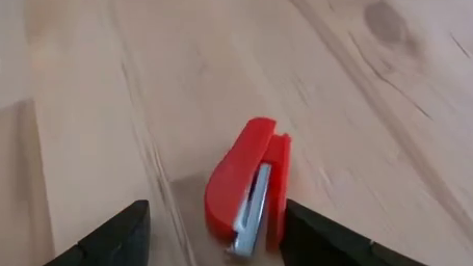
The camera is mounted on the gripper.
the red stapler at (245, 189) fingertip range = 1.2 centimeters.
